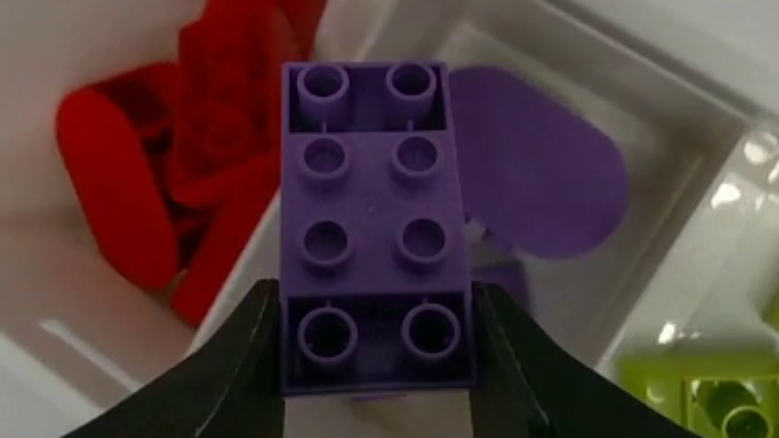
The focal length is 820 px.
**Question:** Tell me if the purple brick would slide into a 2 cm opening without touching the sides. (Y/N)
**Answer:** N.

**Question:** Range to the purple brick? [centimeters]
**Answer:** 14.1

**Question:** distance the purple brick at (377, 215) and the red legos at (201, 155)
[centimeters]
**Answer:** 8.9

